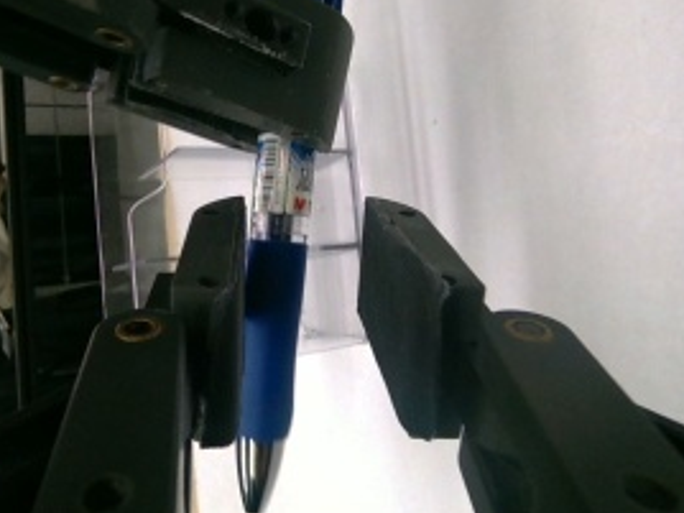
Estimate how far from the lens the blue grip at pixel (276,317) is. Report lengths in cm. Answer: I'd say 10 centimeters.
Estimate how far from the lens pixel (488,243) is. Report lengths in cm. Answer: I'd say 19 centimeters.
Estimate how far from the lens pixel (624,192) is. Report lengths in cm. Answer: I'd say 15 centimeters.
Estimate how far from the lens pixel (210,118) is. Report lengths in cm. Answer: I'd say 11 centimeters.
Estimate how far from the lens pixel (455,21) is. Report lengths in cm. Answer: I'd say 19 centimeters.
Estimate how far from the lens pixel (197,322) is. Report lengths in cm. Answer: I'd say 7 centimeters.
